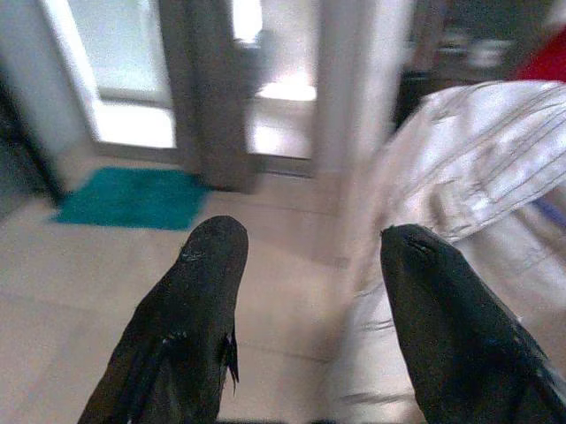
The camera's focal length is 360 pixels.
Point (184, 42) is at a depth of 996 mm.
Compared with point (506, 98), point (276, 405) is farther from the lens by 554 mm.
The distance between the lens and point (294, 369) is 860 mm.
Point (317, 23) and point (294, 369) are 920 mm apart.
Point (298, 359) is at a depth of 879 mm.
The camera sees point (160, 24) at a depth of 981 mm.
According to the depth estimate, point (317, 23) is 992 mm from the camera.
